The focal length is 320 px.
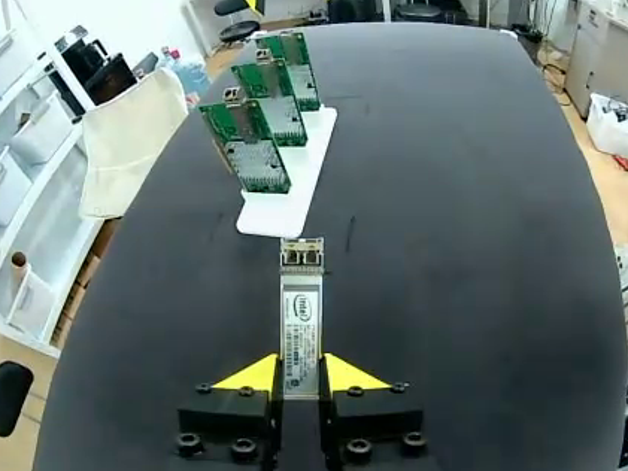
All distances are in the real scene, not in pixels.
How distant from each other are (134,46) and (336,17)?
158.2 centimetres

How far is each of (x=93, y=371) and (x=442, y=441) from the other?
389 mm

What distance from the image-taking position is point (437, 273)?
289mm

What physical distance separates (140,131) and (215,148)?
950 millimetres

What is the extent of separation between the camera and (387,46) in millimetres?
556

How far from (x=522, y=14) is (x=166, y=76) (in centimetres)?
277.5

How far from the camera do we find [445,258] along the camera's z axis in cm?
29.5

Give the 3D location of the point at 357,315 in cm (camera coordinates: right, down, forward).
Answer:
(4.0, 7.4, 28.3)

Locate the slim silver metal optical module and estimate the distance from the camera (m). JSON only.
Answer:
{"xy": [300, 307], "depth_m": 0.100}

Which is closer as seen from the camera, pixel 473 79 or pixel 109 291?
pixel 109 291

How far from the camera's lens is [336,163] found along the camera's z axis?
39.5cm

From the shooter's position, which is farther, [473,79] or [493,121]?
[473,79]

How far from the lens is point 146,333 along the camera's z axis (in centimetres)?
31.0

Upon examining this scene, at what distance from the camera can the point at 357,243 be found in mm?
325

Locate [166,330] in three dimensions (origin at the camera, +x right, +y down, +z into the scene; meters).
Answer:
(-0.163, 0.105, 0.309)

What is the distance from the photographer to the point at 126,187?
1121 millimetres

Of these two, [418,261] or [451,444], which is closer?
[451,444]

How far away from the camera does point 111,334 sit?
317 millimetres
